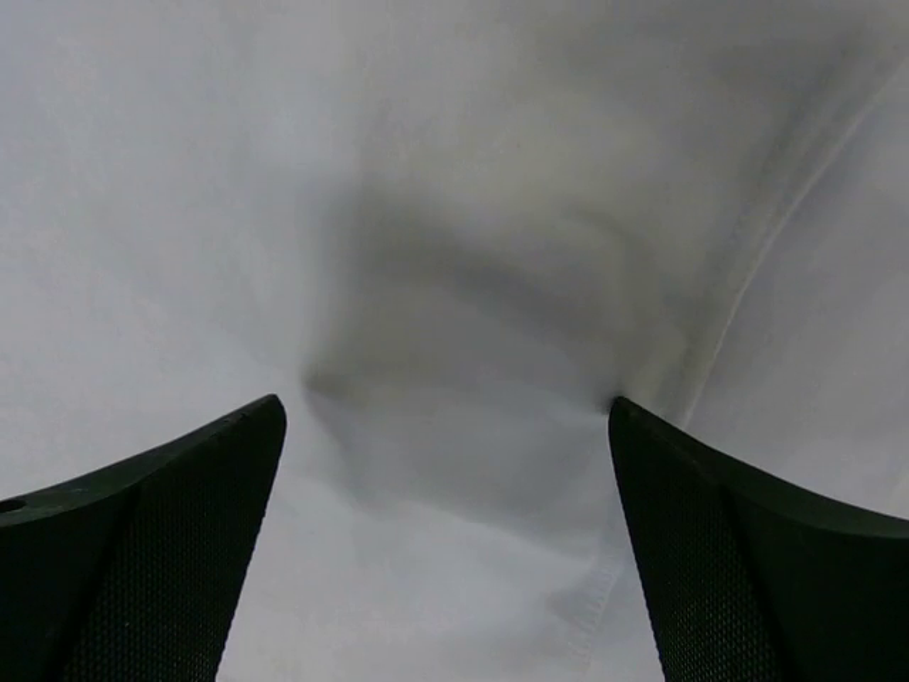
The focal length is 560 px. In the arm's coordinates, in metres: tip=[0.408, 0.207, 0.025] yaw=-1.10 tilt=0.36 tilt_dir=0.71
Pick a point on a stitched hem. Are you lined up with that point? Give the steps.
Stitched hem: at (733, 301)
Going straight down, the gripper lands at: (449, 387)
Gap right in the image ≈ 0.071 m
Gap up in the image ≈ 0.030 m
Image right, in the arm's axes = (cos(yaw), sin(yaw)) = (cos(-1.10), sin(-1.10)) = (0.454, -0.891)
Image up, in the arm's axes = (-sin(yaw), cos(yaw)) = (0.891, 0.454)
Move = gap right × image right + gap up × image up = 0.071 × (0.454, -0.891) + 0.030 × (0.891, 0.454) = (0.059, -0.050) m
Target = tip + move = (0.408, 0.207) + (0.059, -0.050) = (0.467, 0.157) m
Length of the move = √(0.059² + (-0.050)²) = 0.077 m
Lined up (within 0.02 m)? 0.077 ≥ 0.02, so no
